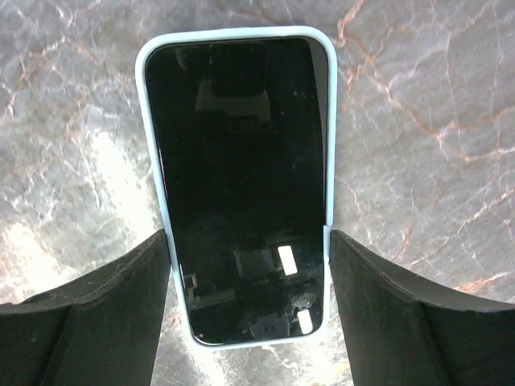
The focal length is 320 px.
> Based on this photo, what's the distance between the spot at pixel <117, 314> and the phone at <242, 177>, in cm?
Estimated: 7.4 centimetres.
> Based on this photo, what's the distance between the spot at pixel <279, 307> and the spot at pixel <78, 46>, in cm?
Estimated: 15.1 centimetres.
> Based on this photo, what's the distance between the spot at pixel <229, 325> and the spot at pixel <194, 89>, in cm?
Estimated: 12.3 centimetres.
